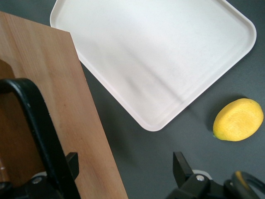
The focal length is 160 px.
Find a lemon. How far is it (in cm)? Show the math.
Pixel: (238, 120)
Endpoints: (228, 103), (246, 138)
Apparent span = √((246 - 228)² + (138 - 103)²) = 39 px
Actual span ≈ 6.2 cm
Depth = focal length × actual span / apparent span = 160 × 6.2 / 39 = 25.4 cm
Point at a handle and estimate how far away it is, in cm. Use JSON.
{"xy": [37, 120], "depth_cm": 9.7}
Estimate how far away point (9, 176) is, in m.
0.114
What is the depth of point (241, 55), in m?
0.267
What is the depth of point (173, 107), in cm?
32.8
